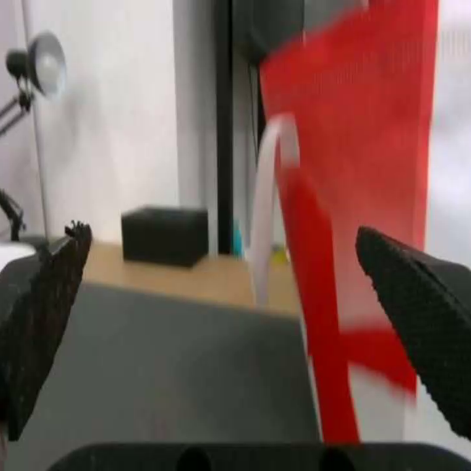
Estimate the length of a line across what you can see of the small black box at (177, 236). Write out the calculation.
Actual size: about 22.9 cm
Opposite edges: (122, 234), (208, 238)
Apparent size = sqrt((208 - 122)^2 + (238 - 234)^2) = 86 px
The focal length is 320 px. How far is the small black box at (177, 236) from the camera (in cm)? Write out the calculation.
Depth = focal length * actual size / apparent size = 320 * 22.9 / 86 = 85.2 cm
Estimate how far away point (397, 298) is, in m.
0.10
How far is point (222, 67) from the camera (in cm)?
91.3
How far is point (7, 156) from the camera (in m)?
1.08
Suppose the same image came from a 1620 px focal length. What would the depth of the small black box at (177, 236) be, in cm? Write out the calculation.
Depth = focal length * actual size / apparent size = 1620 * 22.9 / 86 = 431.4 cm
